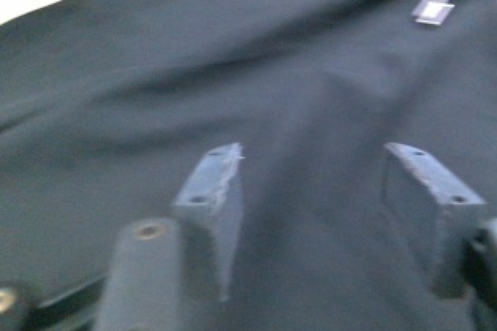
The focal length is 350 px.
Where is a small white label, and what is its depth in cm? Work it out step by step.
Location: (431, 8)
Endpoints: (415, 9), (450, 12)
Apparent size = sqrt((450 - 415)**2 + (12 - 9)**2) = 35 px
Actual size ~ 2.7 cm
Distance from the camera = focal length * actual size / apparent size = 350 * 2.7 / 35 = 27.0 cm
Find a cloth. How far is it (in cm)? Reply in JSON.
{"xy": [147, 62], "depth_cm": 24.1}
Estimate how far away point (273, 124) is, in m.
0.215
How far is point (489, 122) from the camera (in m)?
0.216
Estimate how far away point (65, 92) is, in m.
0.223
